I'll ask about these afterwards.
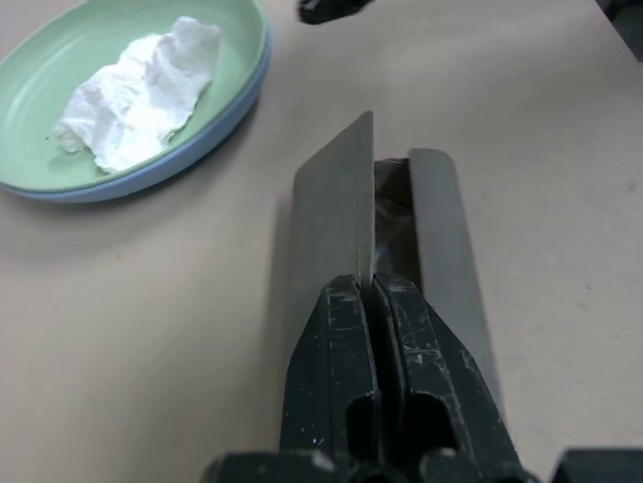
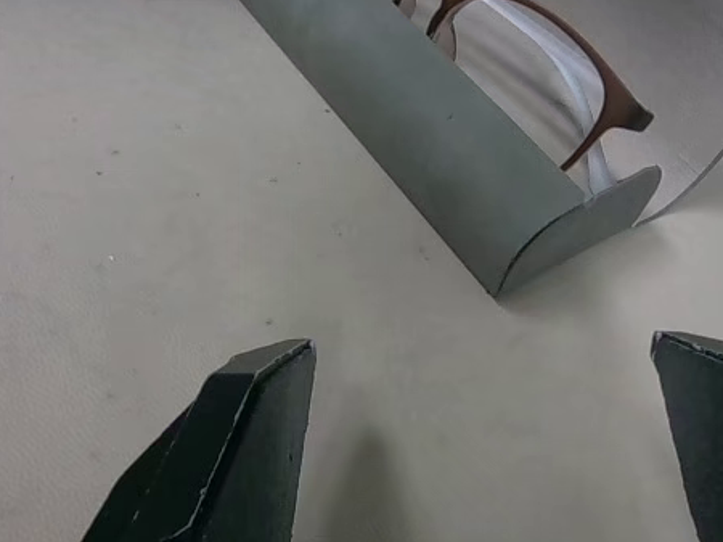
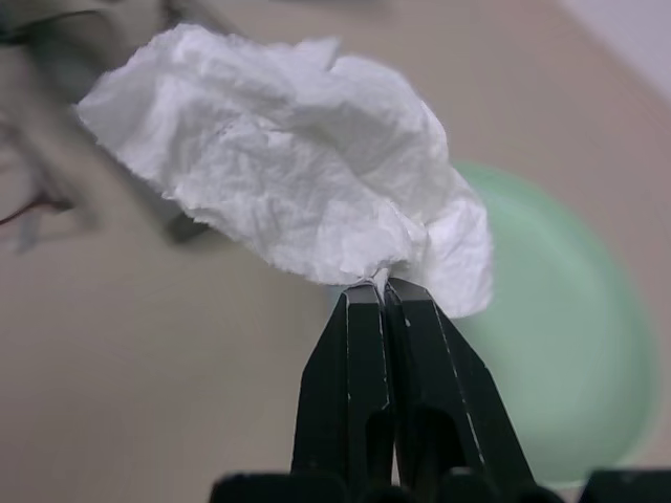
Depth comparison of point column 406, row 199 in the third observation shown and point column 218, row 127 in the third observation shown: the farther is point column 406, row 199 in the third observation shown.
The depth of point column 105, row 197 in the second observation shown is 14.3 cm.
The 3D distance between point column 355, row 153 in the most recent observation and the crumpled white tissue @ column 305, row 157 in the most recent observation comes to 1.4 cm.
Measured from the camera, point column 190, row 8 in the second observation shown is 19.0 cm away.
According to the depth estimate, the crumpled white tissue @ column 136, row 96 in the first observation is 22.9 cm from the camera.
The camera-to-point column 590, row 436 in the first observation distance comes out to 12.7 cm.
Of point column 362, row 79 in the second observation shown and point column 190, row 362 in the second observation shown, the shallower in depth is point column 190, row 362 in the second observation shown.
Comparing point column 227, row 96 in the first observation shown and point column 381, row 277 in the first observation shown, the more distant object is point column 227, row 96 in the first observation shown.
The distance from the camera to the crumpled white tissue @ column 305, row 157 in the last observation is 10.3 cm.
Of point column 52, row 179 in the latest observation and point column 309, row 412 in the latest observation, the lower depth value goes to point column 309, row 412 in the latest observation.
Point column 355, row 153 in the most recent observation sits 10.8 cm from the camera.
